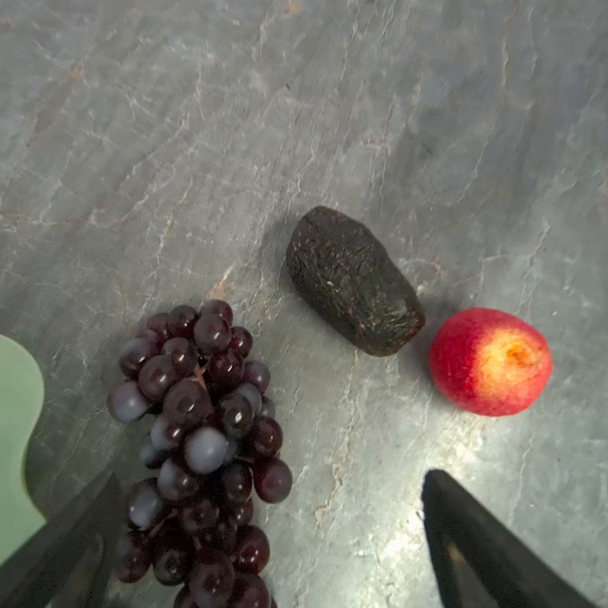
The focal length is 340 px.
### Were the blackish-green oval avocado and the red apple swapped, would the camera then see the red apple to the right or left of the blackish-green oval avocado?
left

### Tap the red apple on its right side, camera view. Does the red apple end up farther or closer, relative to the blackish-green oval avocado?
closer

